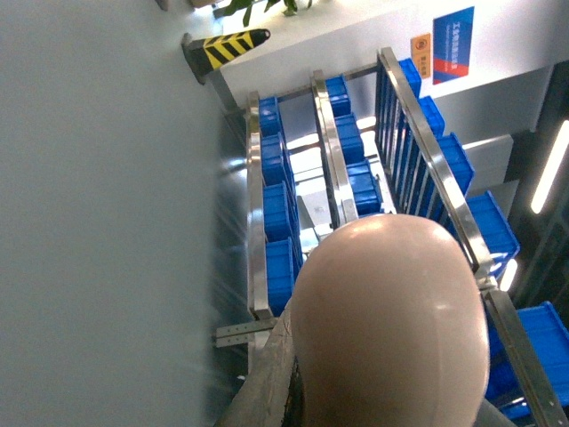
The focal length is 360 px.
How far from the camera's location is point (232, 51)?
8.937 ft

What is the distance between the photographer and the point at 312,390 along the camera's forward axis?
0.245ft

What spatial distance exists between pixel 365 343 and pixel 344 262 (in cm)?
1.7

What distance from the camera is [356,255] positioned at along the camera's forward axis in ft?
0.246

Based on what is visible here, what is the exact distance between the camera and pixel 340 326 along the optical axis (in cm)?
7.2

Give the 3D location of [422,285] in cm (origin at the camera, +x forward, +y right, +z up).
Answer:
(7.1, 2.6, -1.3)

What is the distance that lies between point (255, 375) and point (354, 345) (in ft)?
0.079

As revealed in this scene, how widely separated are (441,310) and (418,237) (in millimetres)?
16

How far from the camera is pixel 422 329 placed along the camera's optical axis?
6.8cm

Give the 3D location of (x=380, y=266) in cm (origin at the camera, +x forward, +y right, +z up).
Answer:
(7.3, 1.8, -0.9)

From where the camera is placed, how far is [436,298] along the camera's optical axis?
0.070 metres

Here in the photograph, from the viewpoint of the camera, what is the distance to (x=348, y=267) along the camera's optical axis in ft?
0.243

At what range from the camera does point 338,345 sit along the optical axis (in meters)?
0.072

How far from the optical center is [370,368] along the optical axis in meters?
0.068

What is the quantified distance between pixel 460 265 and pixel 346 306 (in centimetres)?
2.6

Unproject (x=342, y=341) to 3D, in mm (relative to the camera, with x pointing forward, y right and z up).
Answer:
(71, 10, -24)

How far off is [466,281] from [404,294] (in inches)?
0.60
